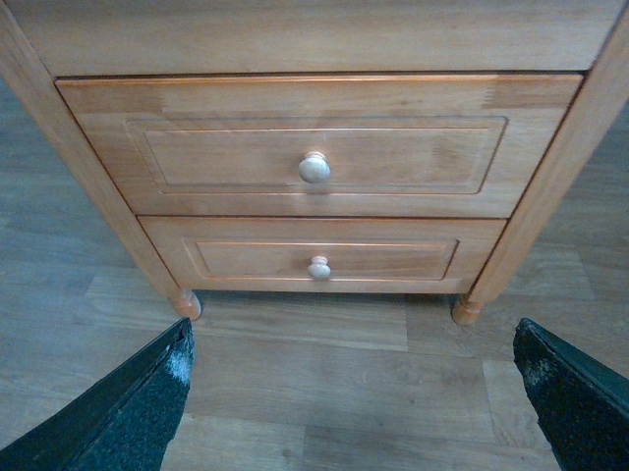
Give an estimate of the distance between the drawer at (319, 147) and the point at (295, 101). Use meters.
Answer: 0.04 m
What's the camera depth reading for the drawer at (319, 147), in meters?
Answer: 0.31 m
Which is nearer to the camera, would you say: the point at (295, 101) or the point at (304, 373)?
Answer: the point at (295, 101)
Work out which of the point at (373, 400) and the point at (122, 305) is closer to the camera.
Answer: the point at (373, 400)
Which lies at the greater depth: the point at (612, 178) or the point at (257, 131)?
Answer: the point at (612, 178)
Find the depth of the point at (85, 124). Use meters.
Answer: 0.31 m
